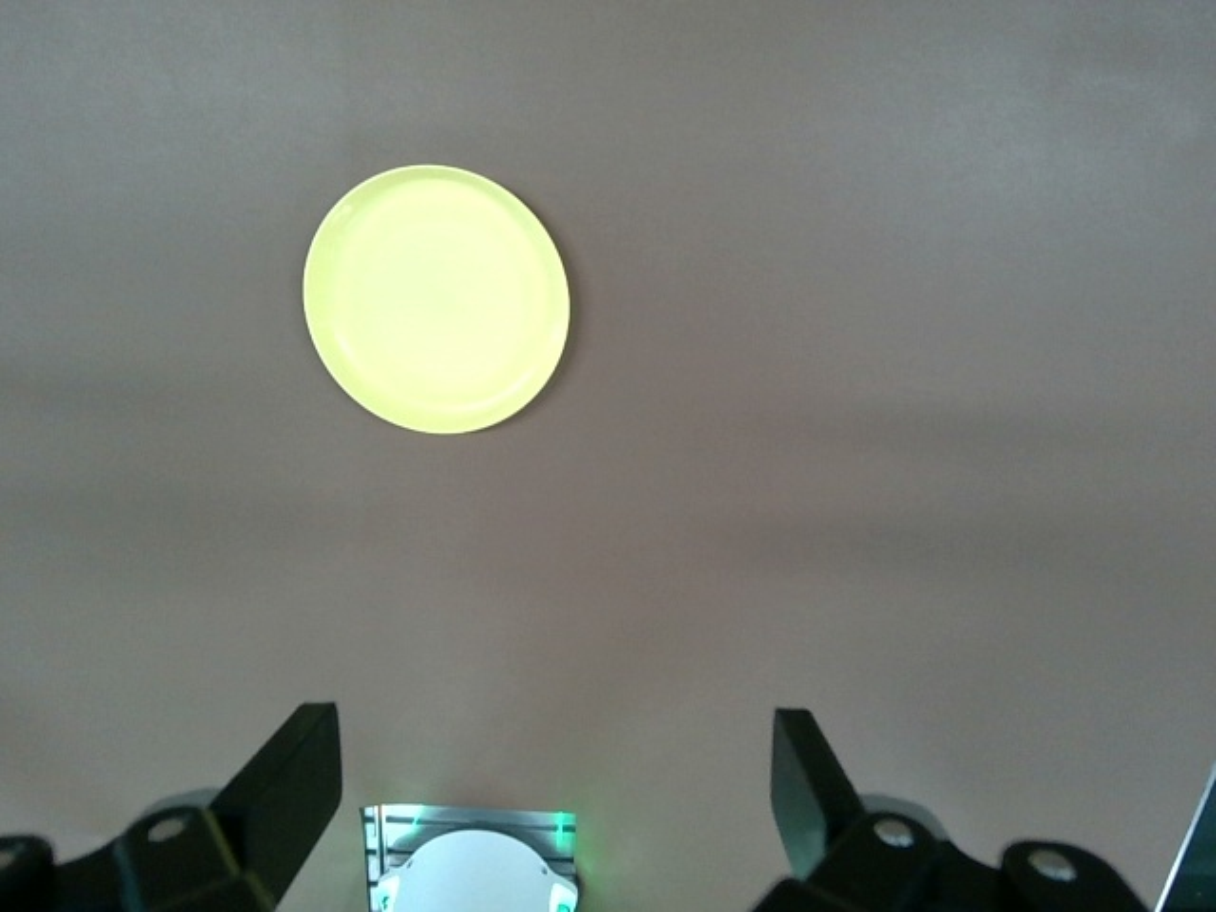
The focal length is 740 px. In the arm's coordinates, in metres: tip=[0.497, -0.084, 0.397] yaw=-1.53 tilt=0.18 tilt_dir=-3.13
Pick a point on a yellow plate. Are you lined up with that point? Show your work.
Yellow plate: at (437, 293)
Spot straight below the gripper: (594, 384)
Gap right in the picture: about -0.110 m
Gap up in the picture: about 0.069 m
Picture right, in the arm's axes = (cos(yaw), sin(yaw)) = (cos(-1.53), sin(-1.53)) = (0.041, -0.999)
Picture up, in the arm's axes = (-sin(yaw), cos(yaw)) = (0.999, 0.041)
Move = gap right * picture right + gap up * picture up = -0.110 * (0.041, -0.999) + 0.069 * (0.999, 0.041) = (0.064, 0.113) m
New position = tip + move = (0.497, -0.084) + (0.064, 0.113) = (0.561, 0.029) m
Length of the move = sqrt(0.064^2 + 0.113^2) = 0.130 m
Lined up (within 0.02 m)? 0.130 >= 0.02, so no
